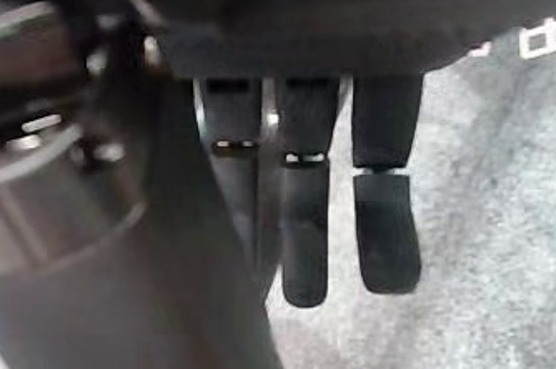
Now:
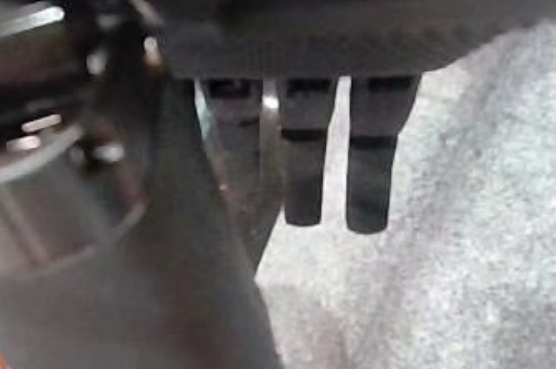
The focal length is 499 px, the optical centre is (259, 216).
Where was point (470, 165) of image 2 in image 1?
[486, 195]
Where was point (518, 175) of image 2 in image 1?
[539, 207]
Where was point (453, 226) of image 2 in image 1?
[469, 261]
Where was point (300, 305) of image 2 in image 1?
[306, 342]
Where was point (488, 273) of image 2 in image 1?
[509, 313]
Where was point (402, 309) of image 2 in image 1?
[415, 351]
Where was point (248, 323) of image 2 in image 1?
on the gripper
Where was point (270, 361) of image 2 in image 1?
on the gripper
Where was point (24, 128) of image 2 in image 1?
on the gripper
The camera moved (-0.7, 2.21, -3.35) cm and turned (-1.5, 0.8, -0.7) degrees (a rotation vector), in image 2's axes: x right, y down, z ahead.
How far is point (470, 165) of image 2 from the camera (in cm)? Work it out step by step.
In image 1: (486, 195)
Lens distortion: small
Without the rotation = (486, 195) rotated by (1.5, -0.8, 0.7) degrees = (478, 185)
Shift in y = 185 - 165 = 20 px
Pixels from centre = 185 - 216 = -31 px
Depth = (focal length · move down - pixels from centre · move ahead) / shift = (499 · 2.21 - (-31) · (-3.35)) / 20 = (1102.79 - 103.85) / 20 = 998.94 / 20 = 49.9 cm
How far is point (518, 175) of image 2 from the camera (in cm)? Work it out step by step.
In image 1: (539, 207)
Lens distortion: small
Without the rotation = (539, 207) rotated by (1.5, -0.8, 0.7) degrees = (530, 197)
Shift in y = 197 - 175 = 22 px
Pixels from centre = 197 - 216 = -19 px
Depth = (focal length · move down - pixels from centre · move ahead) / shift = (499 · 2.21 - (-19) · (-3.35)) / 22 = (1102.79 - 63.65) / 22 = 1039.14 / 22 = 47.2 cm
